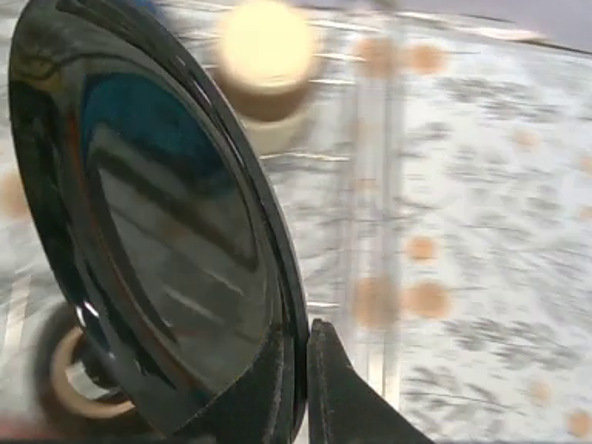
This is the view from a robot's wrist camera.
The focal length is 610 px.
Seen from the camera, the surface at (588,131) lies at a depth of 51.4 centimeters.
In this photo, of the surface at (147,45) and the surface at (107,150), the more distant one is the surface at (107,150).
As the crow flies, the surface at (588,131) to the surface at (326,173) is 23.4 centimeters.
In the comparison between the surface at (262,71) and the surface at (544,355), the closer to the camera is the surface at (262,71).
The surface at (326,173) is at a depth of 46.7 centimeters.
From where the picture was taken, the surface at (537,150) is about 50.1 centimeters away.
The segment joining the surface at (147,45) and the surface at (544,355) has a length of 39.9 centimeters.
